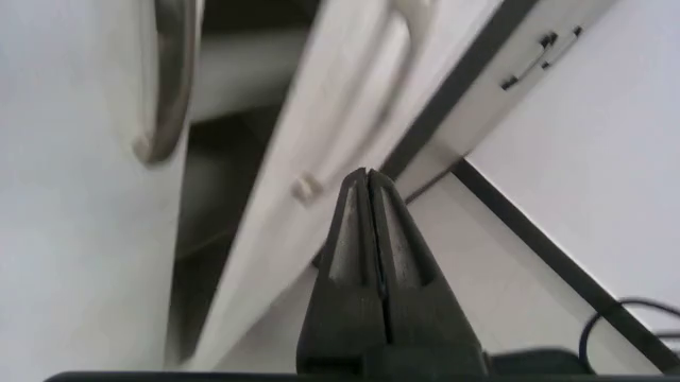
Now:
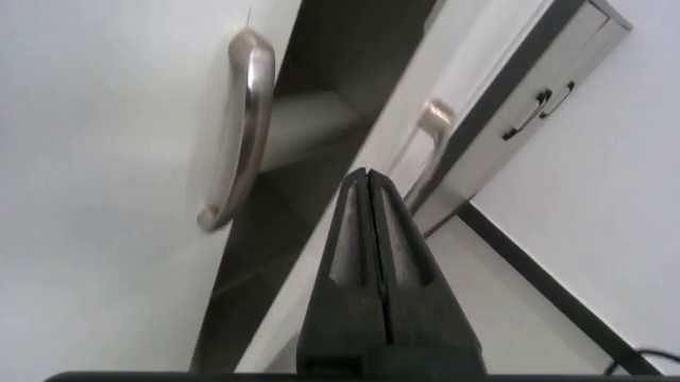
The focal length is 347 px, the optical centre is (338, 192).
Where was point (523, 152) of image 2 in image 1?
[522, 106]
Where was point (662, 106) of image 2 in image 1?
[673, 55]
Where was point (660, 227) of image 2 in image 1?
[656, 183]
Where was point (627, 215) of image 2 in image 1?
[624, 172]
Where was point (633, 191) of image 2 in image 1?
[633, 146]
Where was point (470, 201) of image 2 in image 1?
[465, 157]
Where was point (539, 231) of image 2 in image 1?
[534, 188]
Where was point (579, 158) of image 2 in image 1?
[580, 112]
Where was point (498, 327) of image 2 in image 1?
[488, 282]
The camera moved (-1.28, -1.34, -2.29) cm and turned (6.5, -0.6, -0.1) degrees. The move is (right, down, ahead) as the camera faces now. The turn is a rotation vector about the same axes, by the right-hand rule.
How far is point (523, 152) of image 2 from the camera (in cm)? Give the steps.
In image 1: (522, 106)
Lens distortion: small
With the camera's turn undone = (522, 106) rotated by (-6.5, 0.6, 0.1) degrees = (523, 147)
Shift in y = 147 − 152 = -5 px, too small to triangulate
Depth ≈ 99.2 cm
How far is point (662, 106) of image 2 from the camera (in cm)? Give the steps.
In image 1: (673, 55)
Lens distortion: small
With the camera's turn undone = (673, 55) rotated by (-6.5, 0.6, 0.1) degrees = (668, 98)
Shift in y = 98 − 106 = -8 px, too small to triangulate
Depth ≈ 78.2 cm
